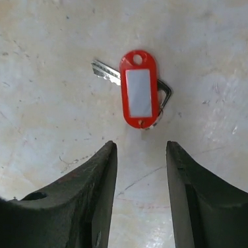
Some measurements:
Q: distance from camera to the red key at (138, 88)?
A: About 6 in.
